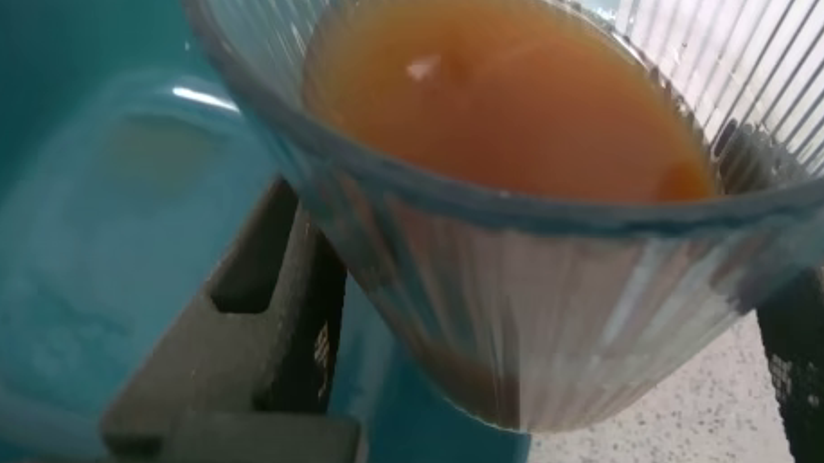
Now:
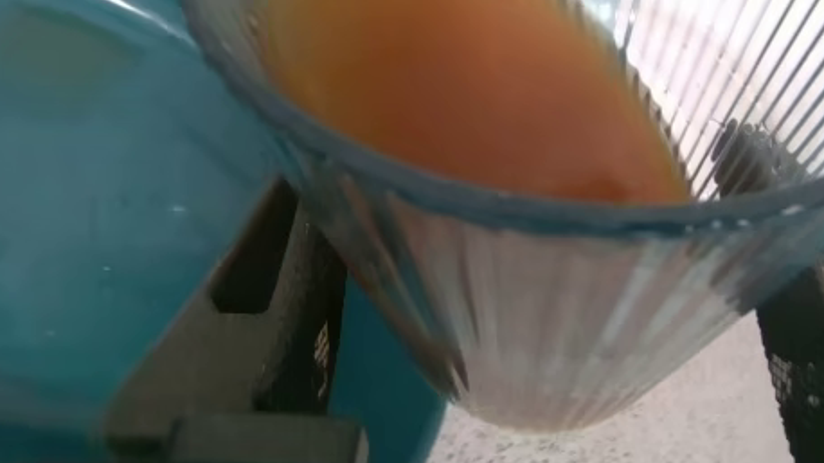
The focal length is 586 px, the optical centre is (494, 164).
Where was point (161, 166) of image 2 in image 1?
hidden
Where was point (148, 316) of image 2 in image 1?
hidden
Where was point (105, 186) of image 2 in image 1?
[208, 261]
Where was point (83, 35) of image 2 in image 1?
[177, 132]
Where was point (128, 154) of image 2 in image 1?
[224, 230]
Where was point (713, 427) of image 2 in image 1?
out of view
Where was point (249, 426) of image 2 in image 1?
on the gripper
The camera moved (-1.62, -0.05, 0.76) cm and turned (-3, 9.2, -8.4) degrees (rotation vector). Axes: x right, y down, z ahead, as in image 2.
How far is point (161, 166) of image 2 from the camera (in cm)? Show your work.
In image 1: hidden, so can't triangulate
Depth ≈ 22.1 cm
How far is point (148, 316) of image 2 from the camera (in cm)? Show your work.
In image 1: hidden, so can't triangulate
Depth ≈ 20.4 cm
